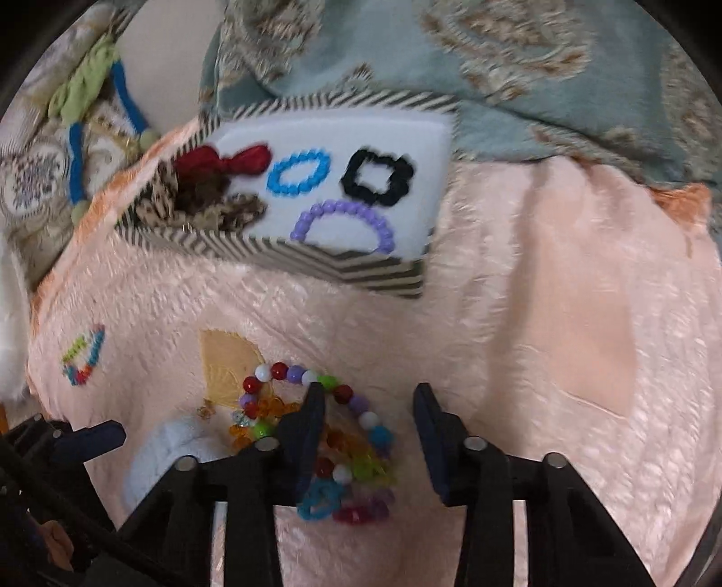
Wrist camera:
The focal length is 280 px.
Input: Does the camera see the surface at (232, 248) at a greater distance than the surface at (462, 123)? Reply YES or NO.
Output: NO
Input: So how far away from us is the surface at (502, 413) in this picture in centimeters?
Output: Roughly 10.5 cm
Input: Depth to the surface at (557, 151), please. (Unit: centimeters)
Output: Roughly 18.0 cm
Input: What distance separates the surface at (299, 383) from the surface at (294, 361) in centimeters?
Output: Roughly 1.5 cm
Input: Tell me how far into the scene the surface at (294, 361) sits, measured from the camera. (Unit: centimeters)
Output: Roughly 14.3 cm
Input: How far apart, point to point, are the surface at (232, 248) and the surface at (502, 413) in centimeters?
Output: Roughly 17.8 cm
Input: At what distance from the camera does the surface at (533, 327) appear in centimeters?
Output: Roughly 11.4 cm
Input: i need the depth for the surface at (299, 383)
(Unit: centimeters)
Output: Roughly 13.3 cm
